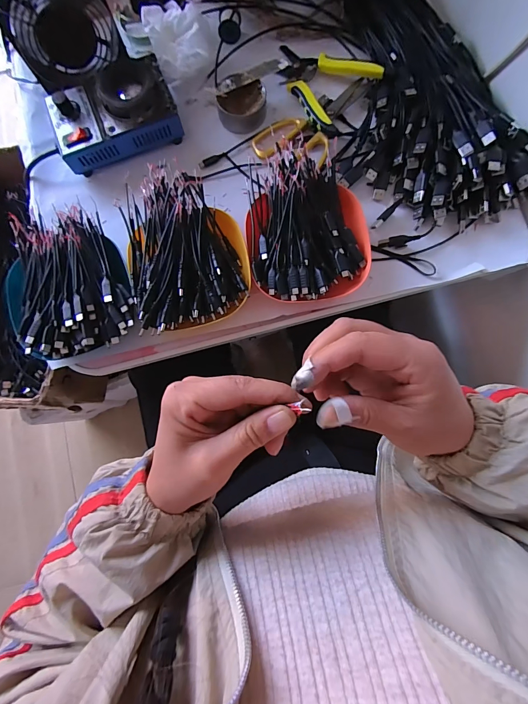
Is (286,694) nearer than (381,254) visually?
Yes

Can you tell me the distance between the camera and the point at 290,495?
326mm

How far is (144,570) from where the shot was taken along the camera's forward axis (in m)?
0.22

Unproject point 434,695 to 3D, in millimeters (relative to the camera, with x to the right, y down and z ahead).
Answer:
(78, 158, 153)

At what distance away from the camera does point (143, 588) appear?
0.22 m

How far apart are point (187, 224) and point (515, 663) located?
41.0 cm

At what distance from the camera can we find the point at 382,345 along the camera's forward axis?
0.621 ft

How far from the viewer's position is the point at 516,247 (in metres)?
0.39

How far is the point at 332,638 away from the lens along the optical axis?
188 mm

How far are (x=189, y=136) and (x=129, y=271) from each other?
0.21 metres

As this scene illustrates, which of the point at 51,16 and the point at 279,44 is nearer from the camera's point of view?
the point at 51,16

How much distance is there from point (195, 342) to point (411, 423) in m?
0.27

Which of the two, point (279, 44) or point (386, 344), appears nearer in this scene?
point (386, 344)

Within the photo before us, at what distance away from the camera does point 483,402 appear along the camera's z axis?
0.23m

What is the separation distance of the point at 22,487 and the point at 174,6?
107.6 centimetres

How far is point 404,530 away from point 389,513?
0.65 inches

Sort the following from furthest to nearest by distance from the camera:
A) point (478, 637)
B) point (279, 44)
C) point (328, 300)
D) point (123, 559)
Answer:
point (279, 44)
point (328, 300)
point (123, 559)
point (478, 637)

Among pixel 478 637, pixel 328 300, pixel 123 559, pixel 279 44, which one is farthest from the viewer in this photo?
pixel 279 44

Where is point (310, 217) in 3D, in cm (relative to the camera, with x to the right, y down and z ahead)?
(5.1, -15.1, 37.2)

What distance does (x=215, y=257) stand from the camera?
1.208 feet

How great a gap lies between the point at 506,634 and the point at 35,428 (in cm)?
99.2

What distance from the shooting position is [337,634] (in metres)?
0.19

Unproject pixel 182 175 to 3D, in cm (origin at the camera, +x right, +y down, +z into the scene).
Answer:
(-9.3, -20.2, 38.2)
